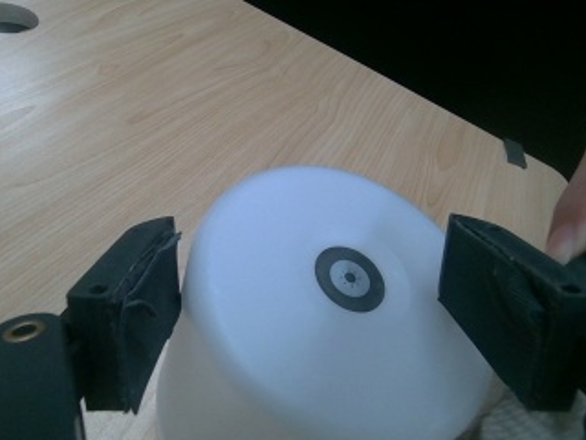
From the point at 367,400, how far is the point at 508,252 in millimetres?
38

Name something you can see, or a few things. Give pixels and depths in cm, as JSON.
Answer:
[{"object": "white cup", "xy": [319, 303], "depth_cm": 8.2}]

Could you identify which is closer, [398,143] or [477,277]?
[477,277]

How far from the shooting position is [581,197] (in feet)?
0.427

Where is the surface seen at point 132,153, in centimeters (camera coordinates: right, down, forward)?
(-10.9, -4.5, 26.2)

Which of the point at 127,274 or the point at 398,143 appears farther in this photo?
the point at 398,143

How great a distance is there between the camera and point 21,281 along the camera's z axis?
0.186m

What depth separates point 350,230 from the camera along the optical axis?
0.323 feet

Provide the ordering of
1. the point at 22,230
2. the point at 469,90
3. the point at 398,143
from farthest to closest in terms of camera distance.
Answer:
the point at 469,90 → the point at 398,143 → the point at 22,230

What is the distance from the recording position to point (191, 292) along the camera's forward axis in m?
0.083

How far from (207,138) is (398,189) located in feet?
0.525

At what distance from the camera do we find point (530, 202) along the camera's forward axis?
0.391 meters

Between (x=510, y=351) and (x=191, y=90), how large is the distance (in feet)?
1.019

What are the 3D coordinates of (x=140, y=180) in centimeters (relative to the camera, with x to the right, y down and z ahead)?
(-9.9, -2.5, 24.9)

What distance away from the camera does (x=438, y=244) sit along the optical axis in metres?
0.105

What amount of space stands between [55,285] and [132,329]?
0.153 meters

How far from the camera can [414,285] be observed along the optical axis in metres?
0.094

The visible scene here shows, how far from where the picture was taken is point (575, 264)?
0.116 meters
